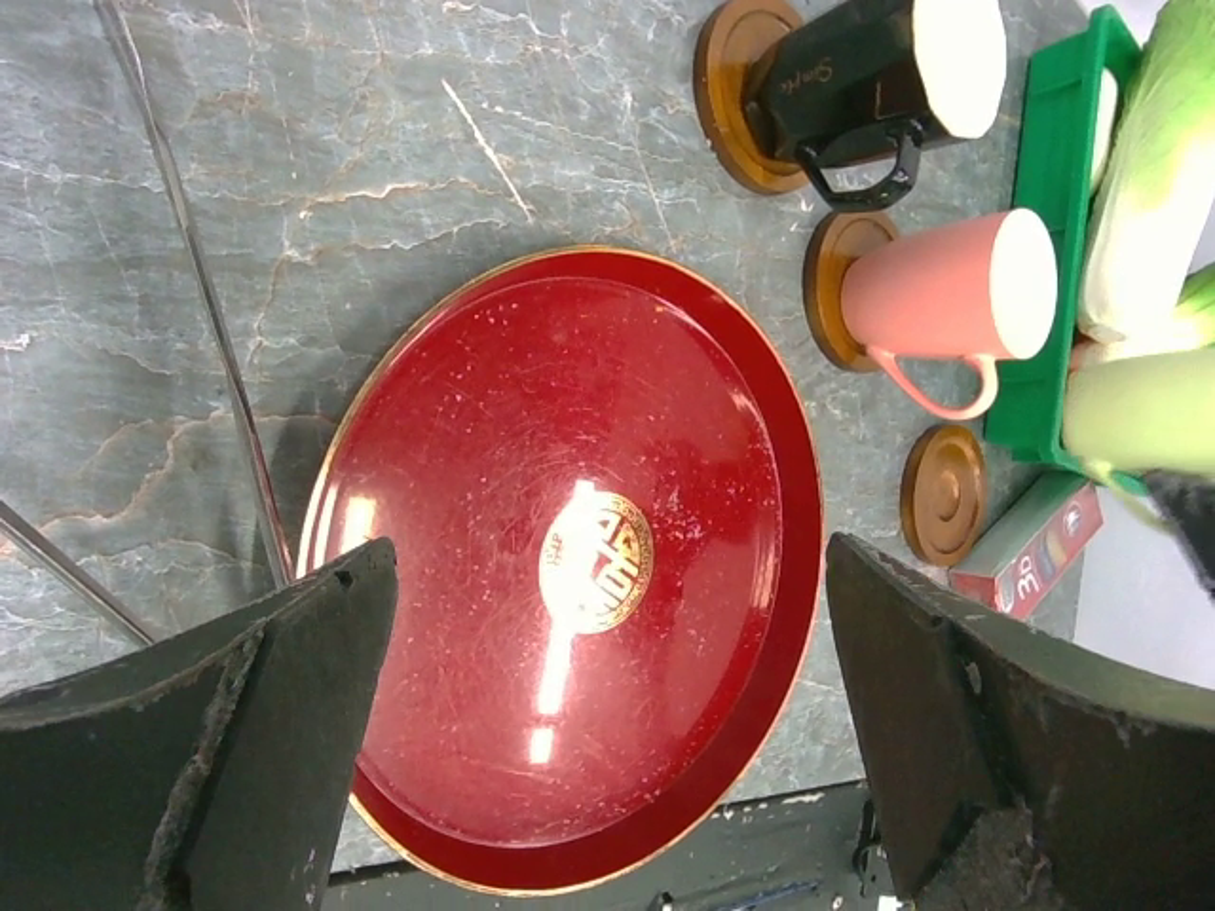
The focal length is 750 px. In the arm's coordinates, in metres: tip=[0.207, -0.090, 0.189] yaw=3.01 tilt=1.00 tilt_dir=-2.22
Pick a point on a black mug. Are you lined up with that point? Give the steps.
Black mug: pixel (876, 80)
Going straight down, the gripper lands at: (335, 494)
Gap right in the picture ≈ 0.217 m
Gap up in the picture ≈ 0.183 m
Picture right, in the arm's axes = (cos(yaw), sin(yaw)) = (cos(3.01), sin(3.01)) = (-0.991, 0.131)
Picture up, in the arm's axes = (-sin(yaw), cos(yaw)) = (-0.131, -0.991)
Move = gap right · picture right + gap up · picture up = 0.217 · (-0.991, 0.131) + 0.183 · (-0.131, -0.991) = (-0.239, -0.153) m
Target = tip + move = (0.207, -0.090) + (-0.239, -0.153) = (-0.032, -0.243) m
Length of the move = √((-0.239)² + (-0.153)²) = 0.284 m
Lined up (within 0.02 m)? 0.284 ≥ 0.02, so no
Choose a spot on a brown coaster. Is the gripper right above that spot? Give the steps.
Brown coaster: pixel (741, 33)
Going straight down, the gripper lands at: (335, 494)
Gap right in the picture ≈ 0.221 m
Gap up in the picture ≈ 0.242 m
Picture right, in the arm's axes = (cos(yaw), sin(yaw)) = (cos(3.01), sin(3.01)) = (-0.991, 0.131)
Picture up, in the arm's axes = (-sin(yaw), cos(yaw)) = (-0.131, -0.991)
Move = gap right · picture right + gap up · picture up = 0.221 · (-0.991, 0.131) + 0.242 · (-0.131, -0.991) = (-0.251, -0.211) m
Target = tip + move = (0.207, -0.090) + (-0.251, -0.211) = (-0.044, -0.301) m
Length of the move = √((-0.251)² + (-0.211)²) = 0.328 m
Lined up (within 0.02 m)? 0.328 ≥ 0.02, so no
